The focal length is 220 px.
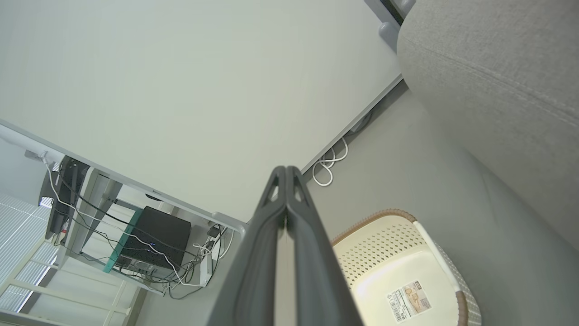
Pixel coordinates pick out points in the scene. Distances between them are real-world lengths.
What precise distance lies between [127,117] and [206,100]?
270 millimetres

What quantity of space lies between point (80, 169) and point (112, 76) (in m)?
0.480

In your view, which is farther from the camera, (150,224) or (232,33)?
(150,224)

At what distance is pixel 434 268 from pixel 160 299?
2160 millimetres

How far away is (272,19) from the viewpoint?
589 millimetres

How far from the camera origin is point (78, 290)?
1.950 metres

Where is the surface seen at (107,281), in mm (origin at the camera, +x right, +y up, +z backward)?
(-1738, -1163, -2059)

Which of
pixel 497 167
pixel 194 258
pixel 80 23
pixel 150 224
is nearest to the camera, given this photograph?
pixel 497 167

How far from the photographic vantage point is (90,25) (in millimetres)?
550

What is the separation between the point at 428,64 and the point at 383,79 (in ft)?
1.515

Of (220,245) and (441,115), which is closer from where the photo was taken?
(441,115)

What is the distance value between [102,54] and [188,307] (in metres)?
1.402

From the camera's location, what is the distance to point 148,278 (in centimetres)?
173.7

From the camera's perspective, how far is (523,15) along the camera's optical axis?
17.9 cm

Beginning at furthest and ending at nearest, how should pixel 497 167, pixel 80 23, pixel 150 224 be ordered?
pixel 150 224, pixel 80 23, pixel 497 167

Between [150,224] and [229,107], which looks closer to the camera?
[229,107]

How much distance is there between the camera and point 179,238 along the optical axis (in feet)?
6.769

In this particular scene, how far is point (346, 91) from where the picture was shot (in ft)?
2.392

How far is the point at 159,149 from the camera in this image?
79.5cm

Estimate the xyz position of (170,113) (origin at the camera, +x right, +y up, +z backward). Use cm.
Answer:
(-38.1, 15.6, -71.8)

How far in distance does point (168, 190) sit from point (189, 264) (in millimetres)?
1077

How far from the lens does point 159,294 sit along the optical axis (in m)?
1.900

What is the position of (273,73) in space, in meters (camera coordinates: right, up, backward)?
(-0.043, 0.270, -0.673)
